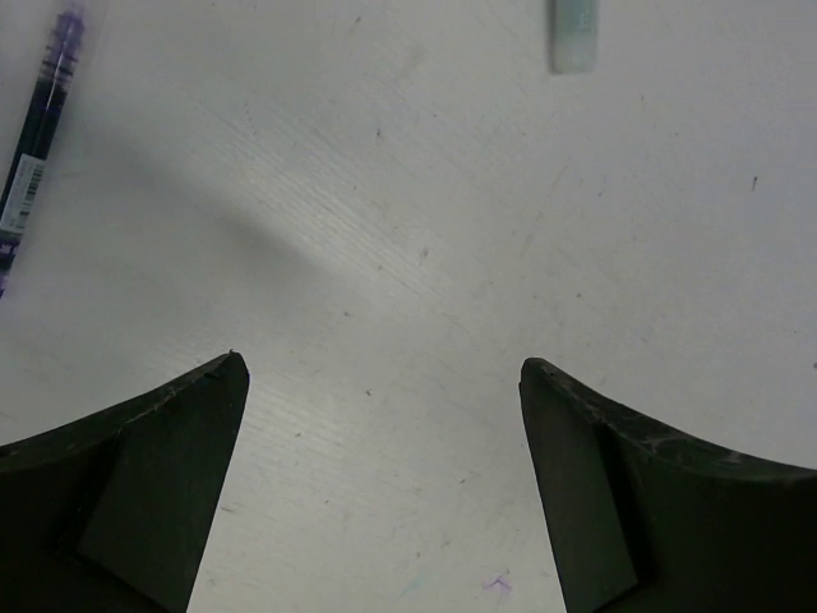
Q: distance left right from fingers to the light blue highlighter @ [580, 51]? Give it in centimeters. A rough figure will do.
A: right by 10
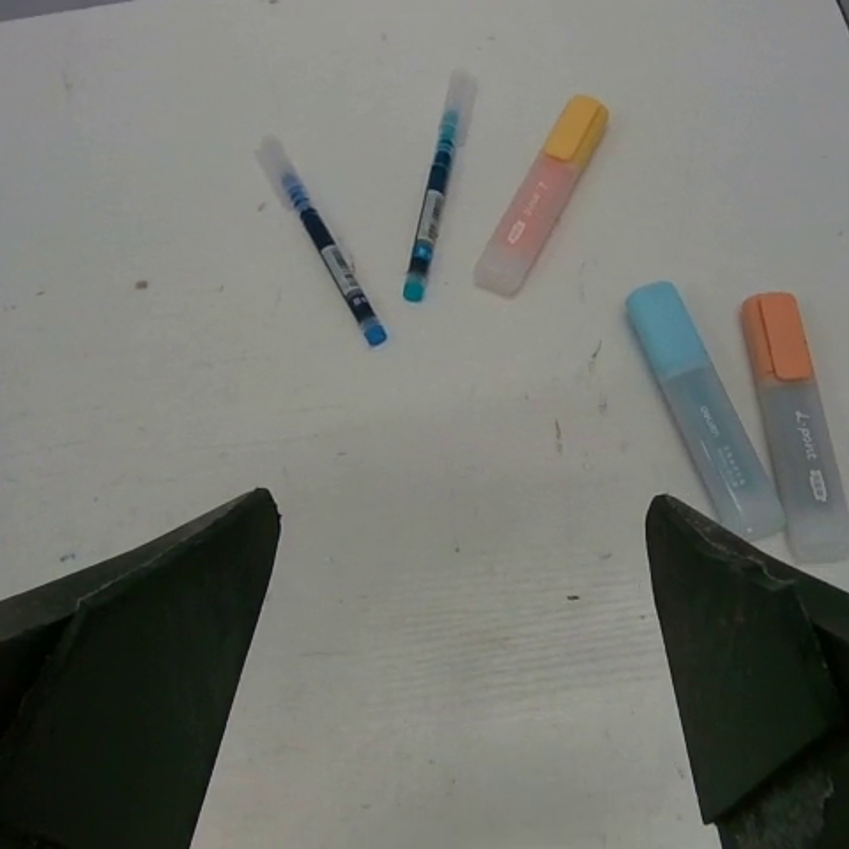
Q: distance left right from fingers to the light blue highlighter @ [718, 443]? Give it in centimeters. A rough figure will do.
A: right by 10
